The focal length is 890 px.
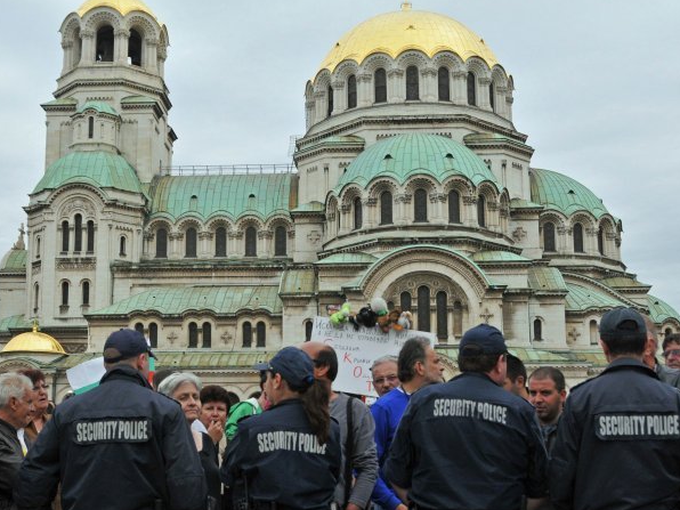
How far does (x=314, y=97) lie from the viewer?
53868 millimetres

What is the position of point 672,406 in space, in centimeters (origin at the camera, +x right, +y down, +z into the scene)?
(220, 101, 601)

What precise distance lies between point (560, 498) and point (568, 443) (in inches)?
15.3

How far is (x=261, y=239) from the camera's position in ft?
166

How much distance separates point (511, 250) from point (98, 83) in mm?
25591

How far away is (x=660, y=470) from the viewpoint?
19.4 ft

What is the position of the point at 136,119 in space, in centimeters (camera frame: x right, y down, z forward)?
(-1196, -798, 5218)

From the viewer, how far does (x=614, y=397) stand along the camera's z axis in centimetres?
609

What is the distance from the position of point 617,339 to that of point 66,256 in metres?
44.4

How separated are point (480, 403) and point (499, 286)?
3486 cm

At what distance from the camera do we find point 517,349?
40484mm

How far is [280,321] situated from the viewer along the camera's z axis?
43.8m

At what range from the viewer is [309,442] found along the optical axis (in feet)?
21.2

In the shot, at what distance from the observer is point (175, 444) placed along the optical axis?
6085mm

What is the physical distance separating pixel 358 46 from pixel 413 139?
365 inches

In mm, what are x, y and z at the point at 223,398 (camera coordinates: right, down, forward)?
(-1196, 1470, 9071)

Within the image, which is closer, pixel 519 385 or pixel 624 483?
pixel 624 483

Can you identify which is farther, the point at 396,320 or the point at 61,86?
the point at 61,86

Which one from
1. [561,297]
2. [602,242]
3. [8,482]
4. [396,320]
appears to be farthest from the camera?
[602,242]

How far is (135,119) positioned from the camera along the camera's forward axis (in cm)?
5218

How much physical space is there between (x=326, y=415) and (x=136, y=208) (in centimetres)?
4405

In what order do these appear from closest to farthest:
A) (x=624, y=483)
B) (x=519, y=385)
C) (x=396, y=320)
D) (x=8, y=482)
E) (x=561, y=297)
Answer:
(x=624, y=483) < (x=8, y=482) < (x=519, y=385) < (x=396, y=320) < (x=561, y=297)

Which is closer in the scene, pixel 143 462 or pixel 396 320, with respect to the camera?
pixel 143 462
